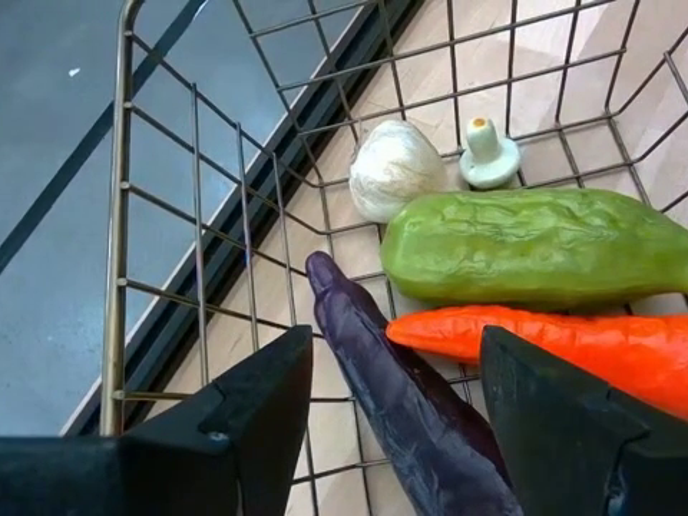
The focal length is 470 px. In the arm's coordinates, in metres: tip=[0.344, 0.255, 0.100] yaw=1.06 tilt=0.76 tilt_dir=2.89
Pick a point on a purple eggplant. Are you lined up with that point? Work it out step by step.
Purple eggplant: at (399, 380)
Where the gripper would land, going straight down: (433, 382)
Offset right in the picture ≈ -0.013 m
Offset up in the picture ≈ 0.001 m
Picture right, in the arm's axes = (cos(yaw), sin(yaw)) = (cos(1.06), sin(1.06)) = (0.489, 0.872)
Picture up, in the arm's axes = (-sin(yaw), cos(yaw)) = (-0.872, 0.489)
Move = offset right * picture right + offset up * picture up = -0.013 * (0.489, 0.872) + 0.001 * (-0.872, 0.489) = (-0.007, -0.011) m
Target = tip + move = (0.344, 0.255) + (-0.007, -0.011) = (0.337, 0.244) m
Distance to move = sqrt((-0.007)^2 + (-0.011)^2) = 0.013 m
Lined up (within 0.02 m)? 0.013 < 0.02, so yes
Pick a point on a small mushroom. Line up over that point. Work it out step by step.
Small mushroom: at (489, 151)
Where the gripper would land, going straight down: (433, 382)
Offset right in the picture ≈ 0.032 m
Offset up in the picture ≈ 0.104 m
Picture right, in the arm's axes = (cos(yaw), sin(yaw)) = (cos(1.06), sin(1.06)) = (0.489, 0.872)
Picture up, in the arm's axes = (-sin(yaw), cos(yaw)) = (-0.872, 0.489)
Move = offset right * picture right + offset up * picture up = 0.032 * (0.489, 0.872) + 0.104 * (-0.872, 0.489) = (-0.075, 0.079) m
Target = tip + move = (0.344, 0.255) + (-0.075, 0.079) = (0.269, 0.334) m
Distance to move = sqrt((-0.075)^2 + 0.079^2) = 0.109 m
Lined up before the move (within 0.02 m)? 0.109 >= 0.02, so no
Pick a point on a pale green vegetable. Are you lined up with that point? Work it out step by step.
Pale green vegetable: at (542, 251)
Where the gripper would land, going straight down: (433, 382)
Offset right in the picture ≈ 0.045 m
Offset up in the picture ≈ 0.043 m
Picture right, in the arm's axes = (cos(yaw), sin(yaw)) = (cos(1.06), sin(1.06)) = (0.489, 0.872)
Picture up, in the arm's axes = (-sin(yaw), cos(yaw)) = (-0.872, 0.489)
Move = offset right * picture right + offset up * picture up = 0.045 * (0.489, 0.872) + 0.043 * (-0.872, 0.489) = (-0.015, 0.060) m
Target = tip + move = (0.344, 0.255) + (-0.015, 0.060) = (0.329, 0.315) m
Distance to move = sqrt((-0.015)^2 + 0.060^2) = 0.062 m
Lined up (within 0.02 m)? 0.062 >= 0.02, so no
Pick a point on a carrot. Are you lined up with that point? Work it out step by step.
Carrot: at (614, 357)
Where the gripper would land, going straight down: (433, 382)
Offset right in the picture ≈ 0.065 m
Offset up in the picture ≈ 0.005 m
Picture right, in the arm's axes = (cos(yaw), sin(yaw)) = (cos(1.06), sin(1.06)) = (0.489, 0.872)
Picture up, in the arm's axes = (-sin(yaw), cos(yaw)) = (-0.872, 0.489)
Move = offset right * picture right + offset up * picture up = 0.065 * (0.489, 0.872) + 0.005 * (-0.872, 0.489) = (0.027, 0.059) m
Target = tip + move = (0.344, 0.255) + (0.027, 0.059) = (0.371, 0.314) m
Distance to move = sqrt(0.027^2 + 0.059^2) = 0.065 m
Lined up (within 0.02 m)? 0.065 >= 0.02, so no
